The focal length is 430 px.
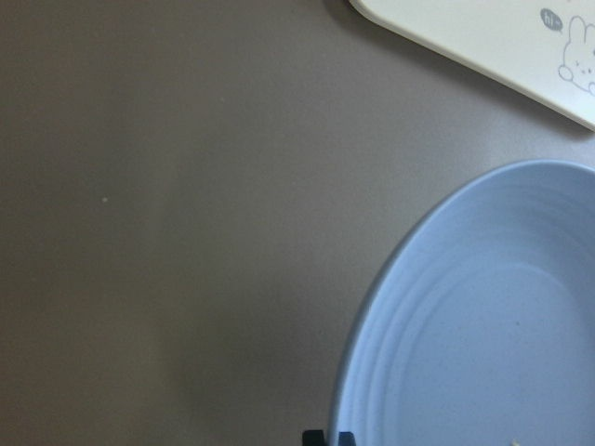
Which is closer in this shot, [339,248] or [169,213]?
[169,213]

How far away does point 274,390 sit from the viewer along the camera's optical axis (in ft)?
0.77

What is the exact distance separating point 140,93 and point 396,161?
0.16m

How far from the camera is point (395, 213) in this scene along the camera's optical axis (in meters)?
0.27

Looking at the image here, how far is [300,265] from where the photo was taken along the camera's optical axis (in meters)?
0.24

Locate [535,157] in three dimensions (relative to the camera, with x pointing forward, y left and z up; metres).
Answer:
(0.339, -0.187, 0.054)

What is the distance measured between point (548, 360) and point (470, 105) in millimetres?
177

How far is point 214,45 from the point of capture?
0.745 ft

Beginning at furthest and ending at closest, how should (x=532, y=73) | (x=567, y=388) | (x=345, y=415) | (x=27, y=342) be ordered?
(x=532, y=73) > (x=567, y=388) > (x=27, y=342) > (x=345, y=415)

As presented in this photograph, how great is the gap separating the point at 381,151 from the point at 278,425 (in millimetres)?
171

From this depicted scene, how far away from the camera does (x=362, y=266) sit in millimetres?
261

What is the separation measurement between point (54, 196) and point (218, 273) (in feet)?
0.27

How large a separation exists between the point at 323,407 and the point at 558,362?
126 mm

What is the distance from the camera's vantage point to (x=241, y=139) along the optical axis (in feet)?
0.76

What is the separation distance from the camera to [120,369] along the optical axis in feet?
0.66

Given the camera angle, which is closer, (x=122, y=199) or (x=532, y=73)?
(x=122, y=199)

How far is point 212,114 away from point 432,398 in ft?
0.57

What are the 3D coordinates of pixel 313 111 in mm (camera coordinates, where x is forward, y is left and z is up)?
(251, -9, 66)

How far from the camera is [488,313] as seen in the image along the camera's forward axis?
20.5cm

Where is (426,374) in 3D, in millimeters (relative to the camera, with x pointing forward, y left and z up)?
(193, -57, -67)

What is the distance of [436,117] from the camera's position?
0.956 feet

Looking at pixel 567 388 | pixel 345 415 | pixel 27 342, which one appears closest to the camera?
pixel 345 415

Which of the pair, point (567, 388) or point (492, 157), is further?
point (492, 157)
